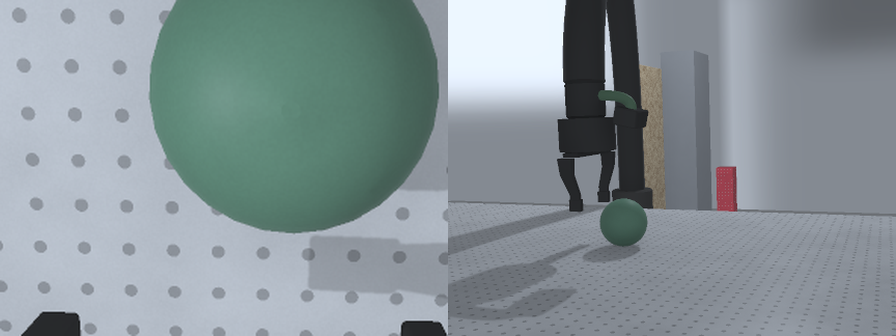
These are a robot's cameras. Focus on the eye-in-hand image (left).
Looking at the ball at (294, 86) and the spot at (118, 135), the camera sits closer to the ball at (294, 86).
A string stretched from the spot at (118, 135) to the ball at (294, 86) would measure nine centimetres.
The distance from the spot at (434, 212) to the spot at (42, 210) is twelve centimetres.
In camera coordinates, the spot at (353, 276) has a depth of seventeen centimetres.
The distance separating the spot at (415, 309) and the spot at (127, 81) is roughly eleven centimetres.
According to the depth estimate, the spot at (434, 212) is sixteen centimetres from the camera.
